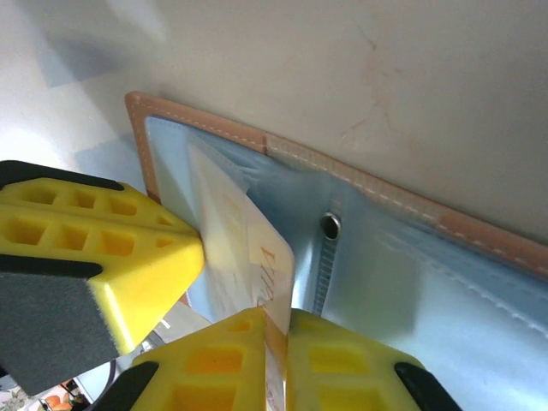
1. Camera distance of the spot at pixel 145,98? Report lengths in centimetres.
10.6
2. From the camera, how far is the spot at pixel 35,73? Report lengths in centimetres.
18.1
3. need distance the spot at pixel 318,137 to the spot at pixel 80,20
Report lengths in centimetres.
10.6
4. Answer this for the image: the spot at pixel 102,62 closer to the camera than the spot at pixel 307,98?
no
